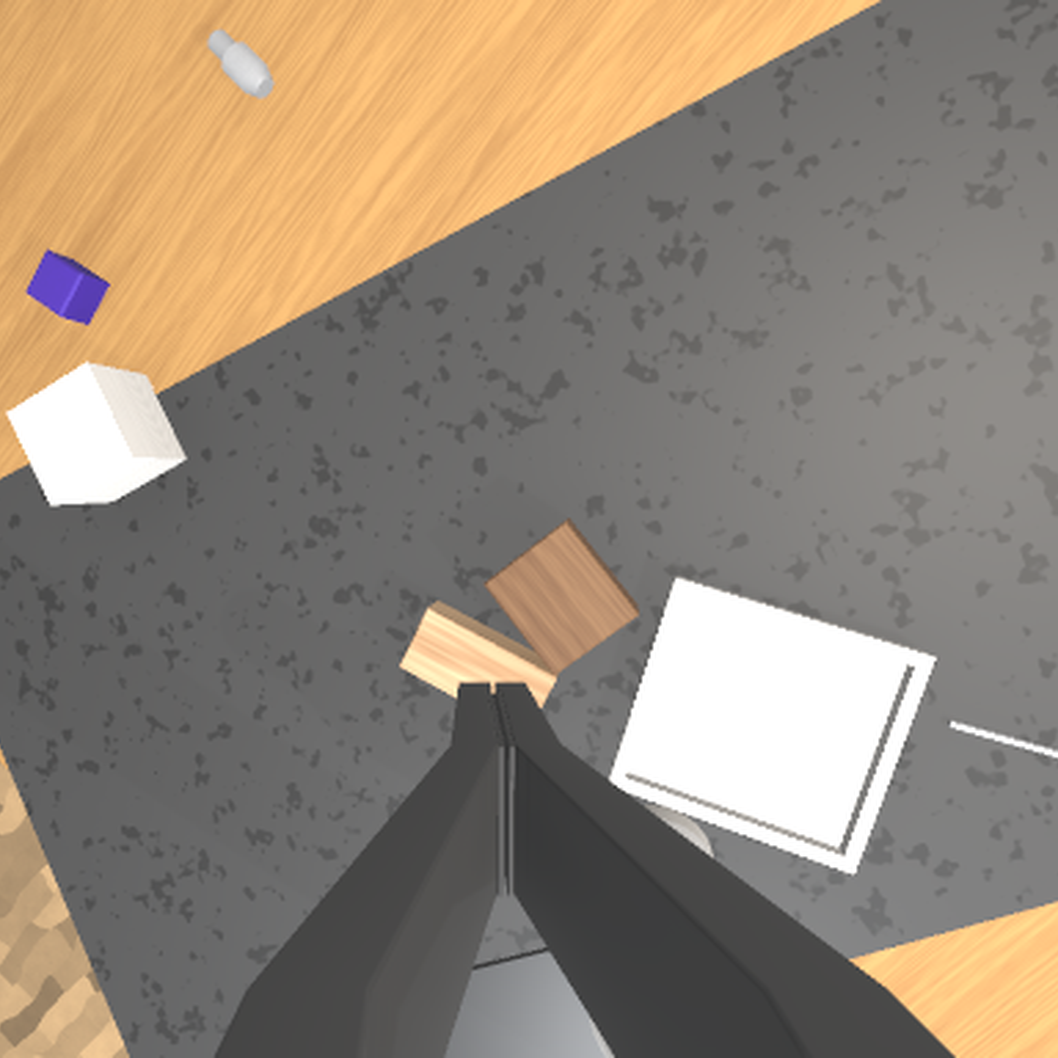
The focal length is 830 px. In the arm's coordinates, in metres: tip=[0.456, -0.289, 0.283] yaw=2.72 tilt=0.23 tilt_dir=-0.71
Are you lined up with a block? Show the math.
Block: at (563, 596)
Going straight down, the gripper lands at: (565, 587)
Gap right in the picture ≈ -0.001 m
Gap up in the picture ≈ -0.004 m
Picture right, in the arm's axes = (cos(yaw), sin(yaw)) = (cos(2.72), sin(2.72)) = (-0.912, 0.409)
Picture up, in the arm's axes = (-sin(yaw), cos(yaw)) = (-0.409, -0.912)
Move = gap right × picture right + gap up × picture up = -0.001 × (-0.912, 0.409) + (-0.004) × (-0.409, -0.912) = (0.003, 0.003) m
New position = tip + move = (0.456, -0.289) + (0.003, 0.003) = (0.459, -0.286) m
Distance to move = √(0.003² + 0.003²) = 0.004 m
Lined up (within 0.02 m)? 0.004 < 0.02, so yes
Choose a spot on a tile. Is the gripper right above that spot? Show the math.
Tile: at (522, 1012)
Going straight down, the gripper lands at: (565, 587)
Gap right in the picture ≈ -0.019 m
Gap up in the picture ≈ -0.200 m
Picture right, in the arm's axes = (cos(yaw), sin(yaw)) = (cos(2.72), sin(2.72)) = (-0.912, 0.409)
Picture up, in the arm's axes = (-sin(yaw), cos(yaw)) = (-0.409, -0.912)
Move = gap right × picture right + gap up × picture up = -0.019 × (-0.912, 0.409) + (-0.200) × (-0.409, -0.912) = (0.099, 0.175) m
New position = tip + move = (0.456, -0.289) + (0.099, 0.175) = (0.555, -0.114) m
Distance to move = √(0.099² + 0.175²) = 0.201 m
Lined up (within 0.02 m)? 0.201 ≥ 0.02, so no
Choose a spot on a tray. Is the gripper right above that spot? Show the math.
Tray: at (770, 723)
Going straight down, the gripper lands at: (565, 587)
Gap right in the picture ≈ 0.084 m
Gap up in the picture ≈ -0.059 m
Picture right, in the arm's axes = (cos(yaw), sin(yaw)) = (cos(2.72), sin(2.72)) = (-0.912, 0.409)
Picture up, in the arm's axes = (-sin(yaw), cos(yaw)) = (-0.409, -0.912)
Move = gap right × picture right + gap up × picture up = 0.084 × (-0.912, 0.409) + (-0.059) × (-0.409, -0.912) = (-0.052, 0.088) m
New position = tip + move = (0.456, -0.289) + (-0.052, 0.088) = (0.404, -0.201) m
Distance to move = √((-0.052)² + 0.088²) = 0.102 m
Lined up (within 0.02 m)? 0.102 ≥ 0.02, so no
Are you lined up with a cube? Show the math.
Cube: at (67, 287)
Going straight down, the gripper lands at: (565, 587)
Gap right in the picture ≈ -0.232 m
Gap up in the picture ≈ 0.134 m
Picture right, in the arm's axes = (cos(yaw), sin(yaw)) = (cos(2.72), sin(2.72)) = (-0.912, 0.409)
Picture up, in the arm's axes = (-sin(yaw), cos(yaw)) = (-0.409, -0.912)
Move = gap right × picture right + gap up × picture up = -0.232 × (-0.912, 0.409) + 0.134 × (-0.409, -0.912) = (0.157, -0.217) m
New position = tip + move = (0.456, -0.289) + (0.157, -0.217) = (0.613, -0.506) m
Distance to move = √(0.157² + (-0.217)²) = 0.268 m
Lined up (within 0.02 m)? 0.268 ≥ 0.02, so no
